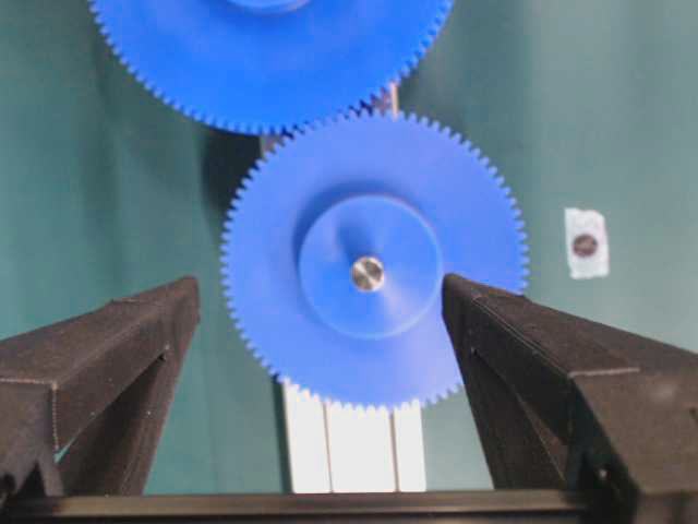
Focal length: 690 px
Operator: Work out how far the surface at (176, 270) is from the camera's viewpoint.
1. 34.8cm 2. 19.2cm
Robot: 1.
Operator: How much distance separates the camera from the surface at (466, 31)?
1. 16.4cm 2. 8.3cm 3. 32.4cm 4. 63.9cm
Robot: 3.
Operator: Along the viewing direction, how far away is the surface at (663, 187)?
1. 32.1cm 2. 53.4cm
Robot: 1.
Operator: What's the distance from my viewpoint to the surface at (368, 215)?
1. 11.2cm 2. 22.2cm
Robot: 2.
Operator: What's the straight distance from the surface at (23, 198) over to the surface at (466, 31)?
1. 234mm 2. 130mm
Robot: 1.
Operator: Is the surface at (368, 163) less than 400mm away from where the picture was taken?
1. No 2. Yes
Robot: 2.
